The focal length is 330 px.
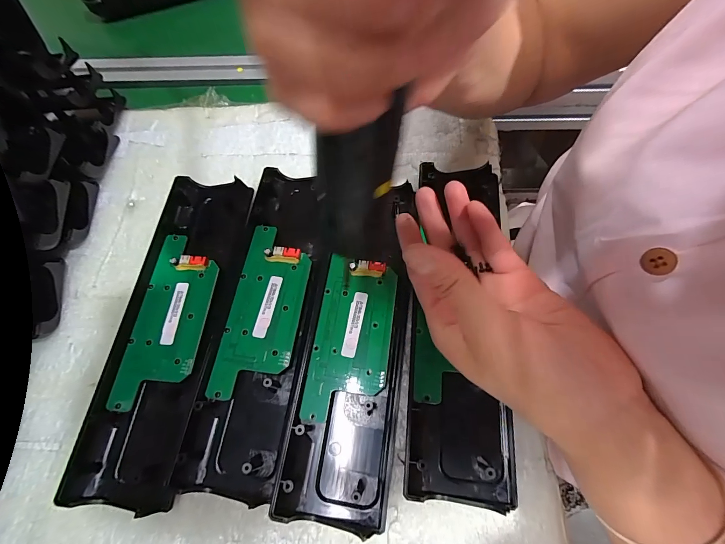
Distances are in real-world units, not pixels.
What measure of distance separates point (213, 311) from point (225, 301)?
0.036 feet

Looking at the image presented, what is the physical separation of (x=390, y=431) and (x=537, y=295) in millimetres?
130

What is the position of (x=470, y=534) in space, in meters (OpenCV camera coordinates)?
(0.066, 0.160, 0.201)

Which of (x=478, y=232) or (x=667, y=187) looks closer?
(x=667, y=187)

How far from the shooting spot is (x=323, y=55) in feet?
0.269

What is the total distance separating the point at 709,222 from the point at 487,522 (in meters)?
0.196

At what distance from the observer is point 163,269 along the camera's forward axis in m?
0.271

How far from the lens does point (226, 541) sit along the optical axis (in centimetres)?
20.7

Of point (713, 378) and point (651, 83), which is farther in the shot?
point (651, 83)

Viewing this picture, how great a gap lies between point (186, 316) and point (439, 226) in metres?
0.199

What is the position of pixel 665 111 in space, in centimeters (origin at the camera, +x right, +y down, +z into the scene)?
(13.4, -7.1, 14.7)

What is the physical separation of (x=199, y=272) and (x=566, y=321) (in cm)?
25.7

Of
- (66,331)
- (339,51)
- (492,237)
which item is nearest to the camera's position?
(339,51)

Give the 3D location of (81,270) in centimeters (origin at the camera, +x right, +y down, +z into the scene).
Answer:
(-24.5, -0.2, 28.8)

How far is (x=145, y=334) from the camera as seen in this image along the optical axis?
0.823 feet

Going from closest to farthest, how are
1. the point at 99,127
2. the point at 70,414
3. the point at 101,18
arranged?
the point at 70,414 → the point at 99,127 → the point at 101,18

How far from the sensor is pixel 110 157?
33.2 cm

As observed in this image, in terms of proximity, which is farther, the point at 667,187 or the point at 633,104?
the point at 633,104

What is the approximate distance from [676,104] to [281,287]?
0.809 ft

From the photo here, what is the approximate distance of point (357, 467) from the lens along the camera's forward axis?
0.215 m

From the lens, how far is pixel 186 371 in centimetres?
23.9

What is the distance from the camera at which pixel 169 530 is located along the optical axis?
21.0 centimetres

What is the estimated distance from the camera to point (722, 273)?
120 mm
